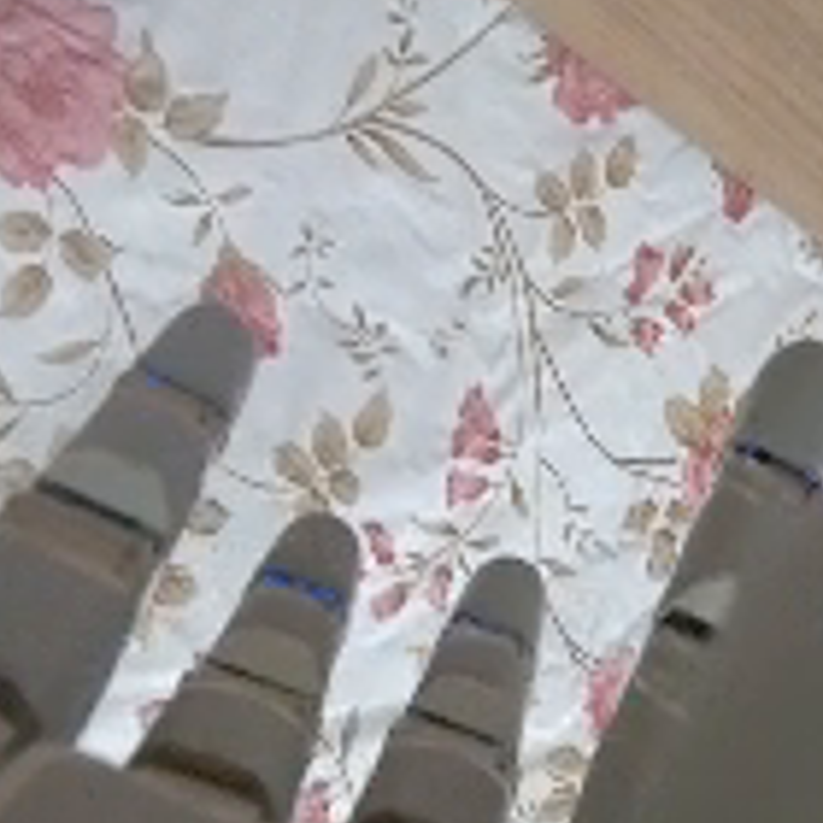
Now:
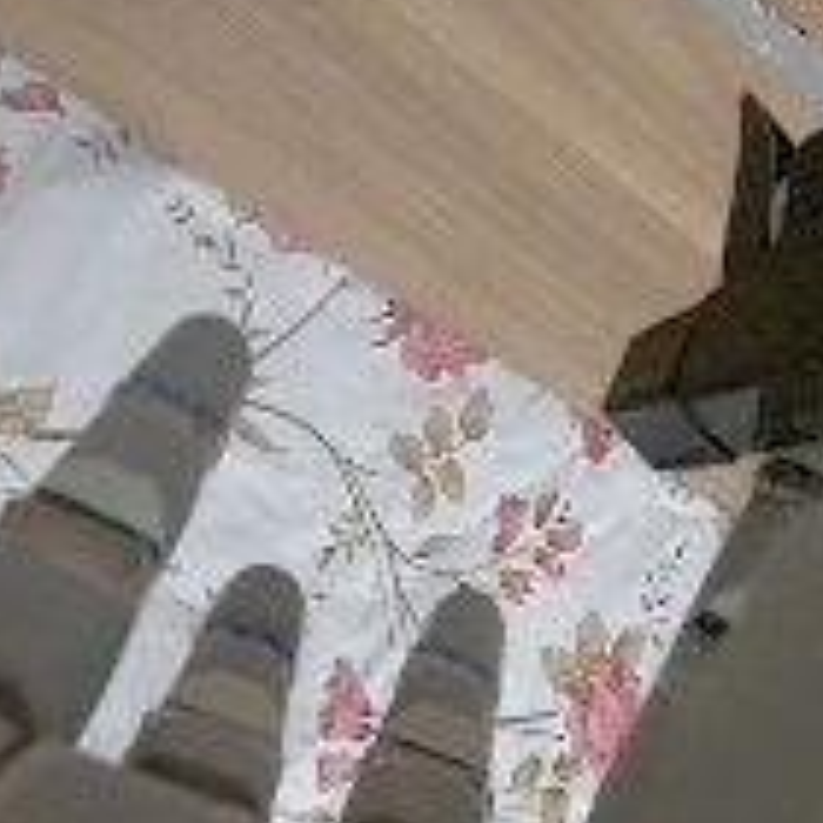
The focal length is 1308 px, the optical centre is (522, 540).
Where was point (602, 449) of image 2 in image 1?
[742, 208]
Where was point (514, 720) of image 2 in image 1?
[631, 473]
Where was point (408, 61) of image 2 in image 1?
out of view
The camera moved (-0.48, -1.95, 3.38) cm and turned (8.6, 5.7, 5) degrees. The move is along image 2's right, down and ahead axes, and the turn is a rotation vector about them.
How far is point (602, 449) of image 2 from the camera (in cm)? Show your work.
In image 1: (742, 208)
Lens distortion: small, but non-square pixels can throw off triangulation
Depth ≈ 68.6 cm
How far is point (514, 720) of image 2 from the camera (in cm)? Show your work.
In image 1: (631, 473)
Lens distortion: small, but non-square pixels can throw off triangulation
Depth ≈ 64.7 cm
